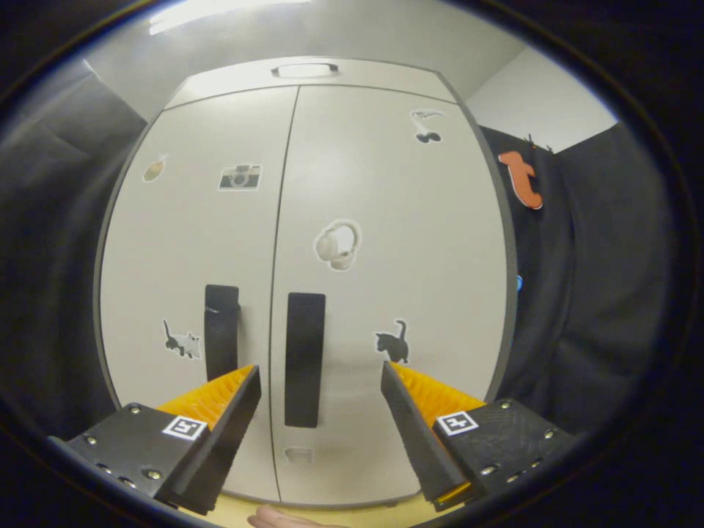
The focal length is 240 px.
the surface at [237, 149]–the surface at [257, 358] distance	27.0 cm.
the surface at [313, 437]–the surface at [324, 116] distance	43.9 cm.
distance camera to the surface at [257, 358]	19.9 cm.
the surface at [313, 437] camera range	19.4 cm.
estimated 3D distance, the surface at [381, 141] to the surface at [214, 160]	20.3 cm.
